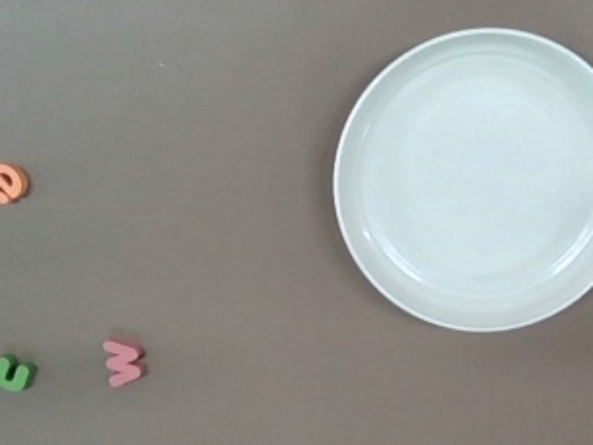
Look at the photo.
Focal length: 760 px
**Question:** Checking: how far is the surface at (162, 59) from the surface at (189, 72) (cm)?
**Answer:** 1.9 centimeters

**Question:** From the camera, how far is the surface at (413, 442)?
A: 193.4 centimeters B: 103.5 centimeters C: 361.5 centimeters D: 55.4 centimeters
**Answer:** D

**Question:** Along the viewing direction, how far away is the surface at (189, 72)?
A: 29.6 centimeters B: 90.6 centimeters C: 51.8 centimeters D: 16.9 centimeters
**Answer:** C

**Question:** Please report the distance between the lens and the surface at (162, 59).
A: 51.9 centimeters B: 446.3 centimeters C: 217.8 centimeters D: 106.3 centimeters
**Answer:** A

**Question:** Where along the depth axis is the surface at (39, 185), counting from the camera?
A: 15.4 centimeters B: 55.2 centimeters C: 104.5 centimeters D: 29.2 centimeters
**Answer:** B

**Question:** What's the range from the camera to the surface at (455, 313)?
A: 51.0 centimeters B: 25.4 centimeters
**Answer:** A

